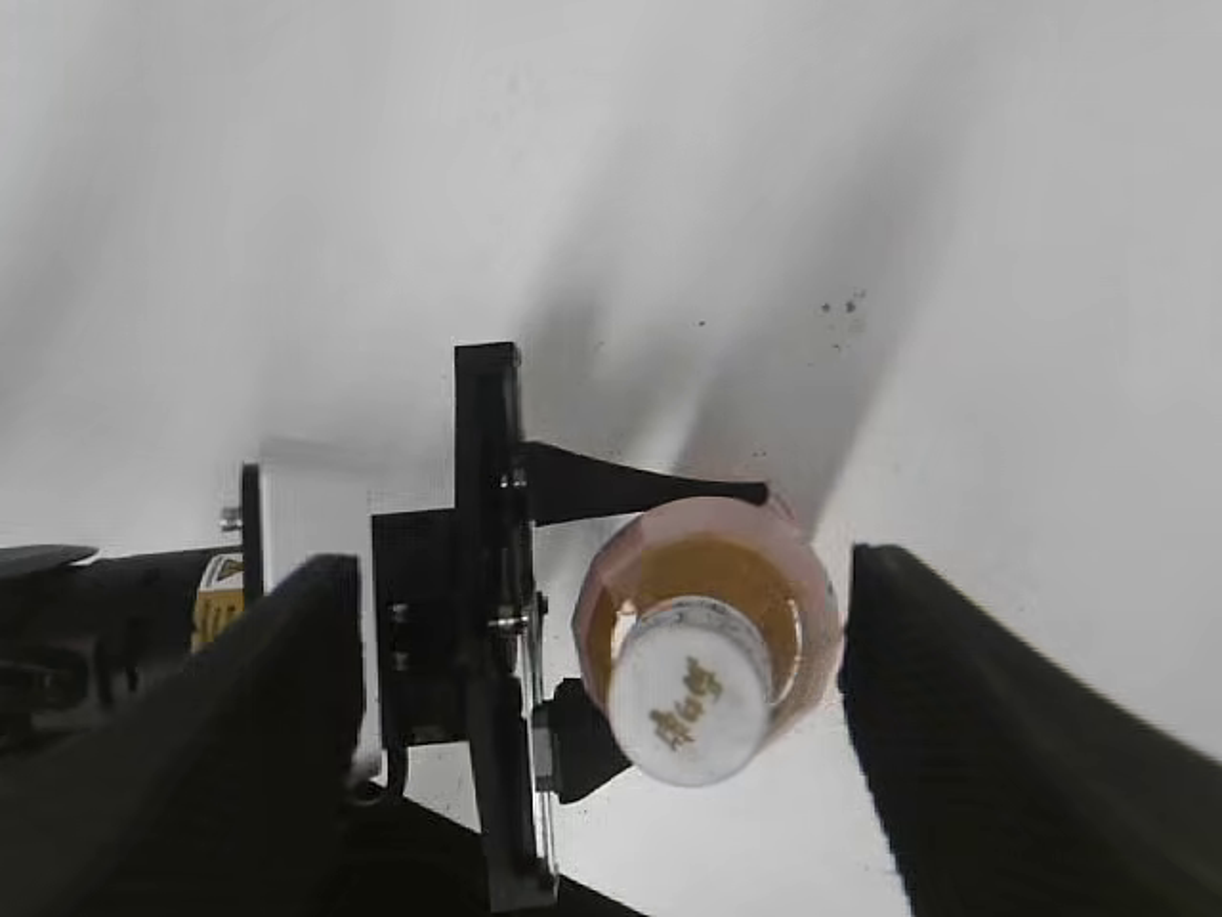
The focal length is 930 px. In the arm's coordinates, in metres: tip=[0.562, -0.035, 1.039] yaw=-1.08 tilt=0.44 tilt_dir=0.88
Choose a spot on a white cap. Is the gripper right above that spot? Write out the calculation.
White cap: pixel (690, 692)
Where the gripper would land: (675, 518)
Offset right in the picture ≈ 0.007 m
Offset up in the picture ≈ -0.024 m
Picture right, in the arm's axes = (cos(yaw), sin(yaw)) = (cos(-1.08), sin(-1.08)) = (0.471, -0.882)
Picture up, in the arm's axes = (-sin(yaw), cos(yaw)) = (0.882, 0.471)
Move = offset right × picture right + offset up × picture up = 0.007 × (0.471, -0.882) + (-0.024) × (0.882, 0.471) = (-0.018, -0.017) m
Target = tip + move = (0.562, -0.035) + (-0.018, -0.017) = (0.544, -0.052) m
Distance to move = √((-0.018)² + (-0.017)²) = 0.025 m
Lined up (within 0.02 m)? 0.025 ≥ 0.02, so no
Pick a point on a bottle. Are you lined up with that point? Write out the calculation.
Bottle: pixel (707, 621)
Where the gripper would land: (675, 518)
Offset right in the picture ≈ 0.010 m
Offset up in the picture ≈ -0.012 m
Picture right, in the arm's axes = (cos(yaw), sin(yaw)) = (cos(-1.08), sin(-1.08)) = (0.471, -0.882)
Picture up, in the arm's axes = (-sin(yaw), cos(yaw)) = (0.882, 0.471)
Move = offset right × picture right + offset up × picture up = 0.010 × (0.471, -0.882) + (-0.012) × (0.882, 0.471) = (-0.006, -0.014) m
Target = tip + move = (0.562, -0.035) + (-0.006, -0.014) = (0.556, -0.049) m
Distance to move = √((-0.006)² + (-0.014)²) = 0.015 m
Lined up (within 0.02 m)? 0.015 < 0.02, so yes
